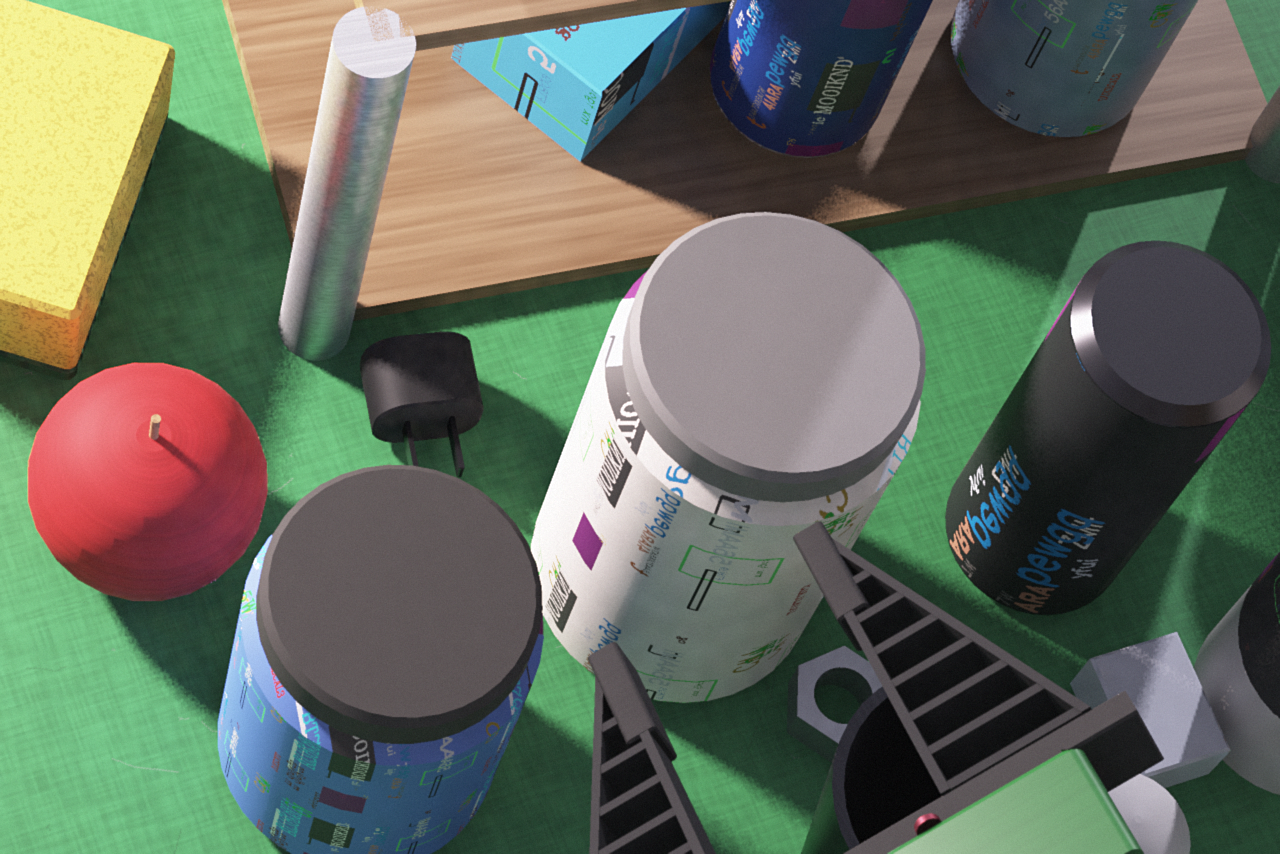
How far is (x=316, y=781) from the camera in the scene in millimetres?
874

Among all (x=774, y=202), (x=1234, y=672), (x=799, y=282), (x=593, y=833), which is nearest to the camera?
(x=593, y=833)

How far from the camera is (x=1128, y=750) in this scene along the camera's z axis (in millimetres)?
632

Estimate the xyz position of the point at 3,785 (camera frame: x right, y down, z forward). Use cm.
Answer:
(-16.7, 9.4, 92.6)

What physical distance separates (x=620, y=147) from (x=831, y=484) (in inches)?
8.48

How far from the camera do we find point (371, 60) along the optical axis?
85.9 centimetres

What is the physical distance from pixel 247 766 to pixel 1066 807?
337 millimetres

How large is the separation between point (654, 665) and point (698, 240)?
0.444ft

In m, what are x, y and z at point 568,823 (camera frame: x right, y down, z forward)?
(-0.019, 0.107, 0.950)

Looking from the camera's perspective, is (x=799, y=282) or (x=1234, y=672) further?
(x=1234, y=672)

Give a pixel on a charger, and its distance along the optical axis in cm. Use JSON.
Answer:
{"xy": [422, 390], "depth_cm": 97.0}

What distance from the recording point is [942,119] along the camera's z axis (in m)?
1.058

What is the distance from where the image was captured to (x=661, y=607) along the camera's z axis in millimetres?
910

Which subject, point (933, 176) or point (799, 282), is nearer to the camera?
point (799, 282)

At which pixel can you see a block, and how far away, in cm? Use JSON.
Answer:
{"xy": [1160, 704], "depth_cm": 97.3}

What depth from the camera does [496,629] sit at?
2.797 ft

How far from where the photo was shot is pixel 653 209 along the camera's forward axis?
1.027m

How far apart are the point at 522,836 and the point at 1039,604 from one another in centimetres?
16.2

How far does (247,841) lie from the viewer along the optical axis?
3.056 feet
